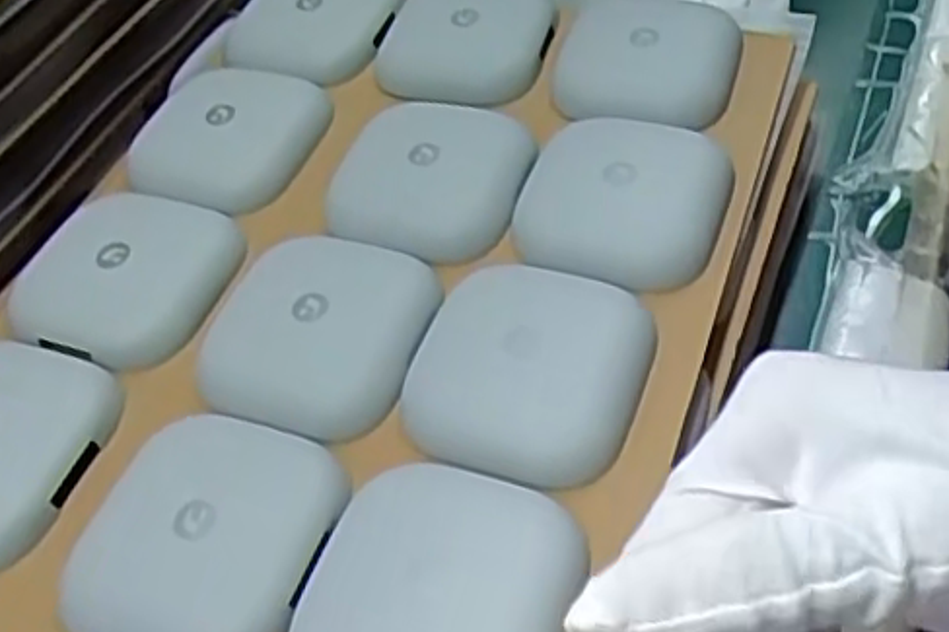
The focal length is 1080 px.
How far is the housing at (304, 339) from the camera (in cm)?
32.4
